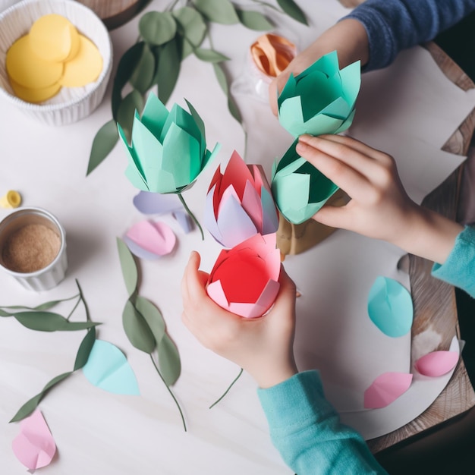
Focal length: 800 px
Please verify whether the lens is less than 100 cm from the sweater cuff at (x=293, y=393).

Yes.

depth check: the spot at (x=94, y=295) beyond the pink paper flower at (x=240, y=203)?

Yes.

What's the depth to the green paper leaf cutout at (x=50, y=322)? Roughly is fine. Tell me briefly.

67 cm.

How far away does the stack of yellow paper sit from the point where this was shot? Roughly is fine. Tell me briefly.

Close to 72 cm.

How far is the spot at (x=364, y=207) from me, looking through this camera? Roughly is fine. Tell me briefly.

I'd say 65 cm.

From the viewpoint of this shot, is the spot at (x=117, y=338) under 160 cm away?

Yes.

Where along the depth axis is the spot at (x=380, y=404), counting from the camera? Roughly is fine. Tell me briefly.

The spot at (x=380, y=404) sits about 68 cm away.

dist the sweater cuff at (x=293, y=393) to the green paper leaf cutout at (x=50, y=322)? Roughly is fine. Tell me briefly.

Straight line: 21 cm.

